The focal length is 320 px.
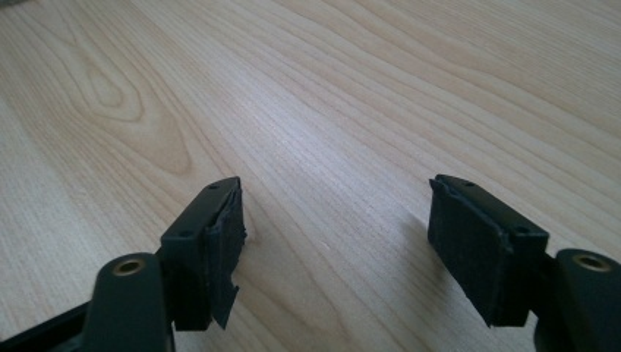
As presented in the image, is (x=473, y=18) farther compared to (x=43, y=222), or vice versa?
(x=473, y=18)

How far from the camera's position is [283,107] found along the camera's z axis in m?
0.14

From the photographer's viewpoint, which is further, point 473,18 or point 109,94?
point 473,18

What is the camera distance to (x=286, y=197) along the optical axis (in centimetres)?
11.8

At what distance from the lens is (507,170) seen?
0.12m

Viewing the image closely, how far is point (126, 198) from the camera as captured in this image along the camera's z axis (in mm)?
118

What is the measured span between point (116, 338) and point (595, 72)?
0.20 metres

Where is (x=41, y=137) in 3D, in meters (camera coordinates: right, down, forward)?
(-0.112, -0.016, 0.132)

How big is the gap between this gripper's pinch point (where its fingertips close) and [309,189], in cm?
1.2

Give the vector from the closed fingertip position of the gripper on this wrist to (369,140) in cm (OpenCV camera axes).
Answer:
(1.6, -2.1, 1.8)

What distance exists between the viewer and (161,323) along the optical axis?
5.0cm

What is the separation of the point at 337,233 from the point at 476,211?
0.164 feet

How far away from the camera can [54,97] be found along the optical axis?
143 millimetres

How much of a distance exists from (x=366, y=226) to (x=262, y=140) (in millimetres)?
54

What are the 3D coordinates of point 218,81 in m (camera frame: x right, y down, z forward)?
(-0.042, -0.044, 0.148)

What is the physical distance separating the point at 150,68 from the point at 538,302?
0.17 m

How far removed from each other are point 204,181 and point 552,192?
132mm

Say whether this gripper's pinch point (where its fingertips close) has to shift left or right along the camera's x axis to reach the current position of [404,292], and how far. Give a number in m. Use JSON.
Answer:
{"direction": "right", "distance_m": 0.021}

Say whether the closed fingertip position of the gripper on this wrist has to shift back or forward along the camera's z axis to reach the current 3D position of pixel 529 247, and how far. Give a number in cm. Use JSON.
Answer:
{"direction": "back", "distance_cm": 5.1}

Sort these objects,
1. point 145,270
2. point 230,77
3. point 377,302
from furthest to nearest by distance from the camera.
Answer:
point 230,77 → point 377,302 → point 145,270

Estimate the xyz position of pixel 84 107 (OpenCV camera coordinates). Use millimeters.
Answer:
(-100, -30, 140)

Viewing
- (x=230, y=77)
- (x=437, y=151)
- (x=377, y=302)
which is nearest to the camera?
(x=377, y=302)

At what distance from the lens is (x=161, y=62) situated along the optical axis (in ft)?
0.51

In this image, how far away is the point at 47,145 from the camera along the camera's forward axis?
0.13 metres

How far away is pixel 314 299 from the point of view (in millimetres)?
100

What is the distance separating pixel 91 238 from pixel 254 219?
0.06 meters

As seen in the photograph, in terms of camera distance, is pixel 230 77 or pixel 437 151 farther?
pixel 230 77
